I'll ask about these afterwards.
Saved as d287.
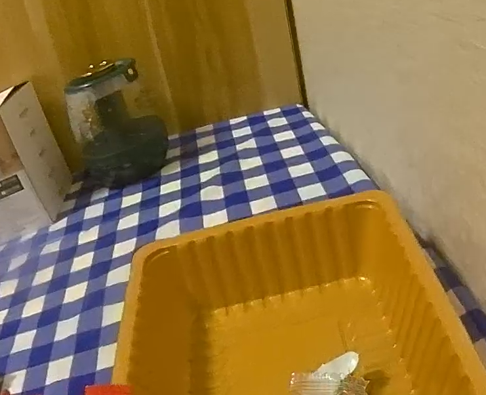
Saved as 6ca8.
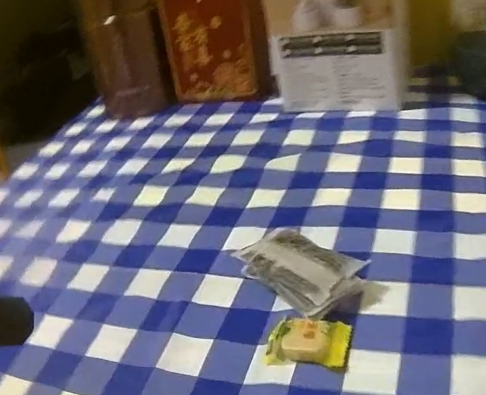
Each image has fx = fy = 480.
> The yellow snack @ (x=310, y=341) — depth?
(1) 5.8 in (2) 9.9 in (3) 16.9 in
(2)
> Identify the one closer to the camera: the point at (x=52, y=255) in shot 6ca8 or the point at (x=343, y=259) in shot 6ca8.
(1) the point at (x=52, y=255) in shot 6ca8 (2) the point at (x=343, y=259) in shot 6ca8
(2)
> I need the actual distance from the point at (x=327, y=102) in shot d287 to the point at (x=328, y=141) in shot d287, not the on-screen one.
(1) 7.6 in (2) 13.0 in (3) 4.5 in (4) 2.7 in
(4)
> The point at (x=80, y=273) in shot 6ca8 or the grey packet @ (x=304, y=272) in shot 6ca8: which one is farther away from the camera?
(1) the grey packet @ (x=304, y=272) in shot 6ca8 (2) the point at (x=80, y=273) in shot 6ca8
(2)
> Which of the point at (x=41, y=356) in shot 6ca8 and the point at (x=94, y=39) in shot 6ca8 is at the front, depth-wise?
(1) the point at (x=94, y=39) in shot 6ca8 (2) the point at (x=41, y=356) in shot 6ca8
(2)
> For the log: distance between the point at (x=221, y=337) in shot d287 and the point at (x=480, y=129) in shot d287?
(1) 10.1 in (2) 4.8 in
(1)
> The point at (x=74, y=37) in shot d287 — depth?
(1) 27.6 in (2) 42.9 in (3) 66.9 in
(1)
